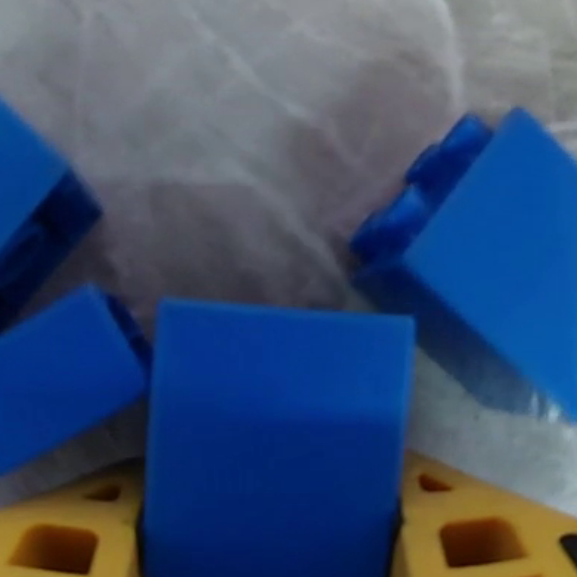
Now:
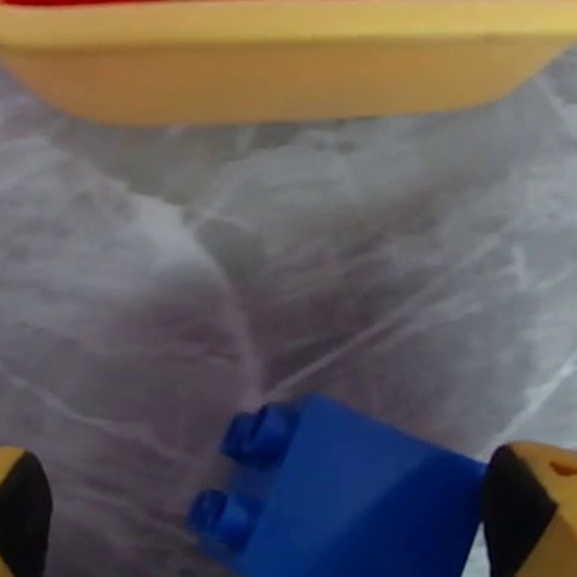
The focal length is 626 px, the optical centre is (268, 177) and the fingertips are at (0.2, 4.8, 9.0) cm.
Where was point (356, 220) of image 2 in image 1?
[568, 32]
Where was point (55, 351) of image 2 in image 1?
[261, 19]
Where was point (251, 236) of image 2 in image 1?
[482, 1]
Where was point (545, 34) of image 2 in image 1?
out of view
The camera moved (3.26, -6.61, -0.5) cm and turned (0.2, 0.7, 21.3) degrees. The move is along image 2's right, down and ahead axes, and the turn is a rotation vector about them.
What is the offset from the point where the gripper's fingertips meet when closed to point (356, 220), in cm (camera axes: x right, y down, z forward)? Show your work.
Same point in image 1: (568, 32)
Lens distortion: too large to triangulate
Estimated depth ≈ 13.6 cm
Right of the camera = (x - centre x) × depth / focal length = (356 - 268) × 13.6 / 626 = 1.9 cm
Down from the camera = (y - centre y) × depth / focal length = (220 - 177) × 13.6 / 626 = 0.9 cm
Offset = (right, down, depth) - fingertips = (1.9, 0.9, 13.6) - (0.2, 4.8, 9.0) = (1.7, -3.9, 4.6) cm
Would closing now pinch that exact spot? no
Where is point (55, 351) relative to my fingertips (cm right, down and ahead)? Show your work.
Same point in image 1: (261, 19)
Lens distortion: small
With the camera's turn undone = (261, 19) rotated by (-0.2, -0.7, -21.3) degrees = (197, 36)
Shift in y = 36 - 351 = -315 px
Pixels from centre = 36 - 177 = -141 px
Depth = (focal length × move down - pixels from centre × move ahead) / shift = (626 × (-6.61) - (-141) × (-0.5)) / (-315) = (-4137.86 - 70.5) / (-315) = -4208.36 / (-315) = 13.4 cm
Right of the camera ≈ -4.9 cm
Down from the camera ≈ 4.0 cm
Offset = (right, down, depth) - fingertips = (-4.9, 4.0, 13.4) - (0.2, 4.8, 9.0) = (-5.1, -0.8, 4.4) cm
Would closing now pinch that exact spot? no
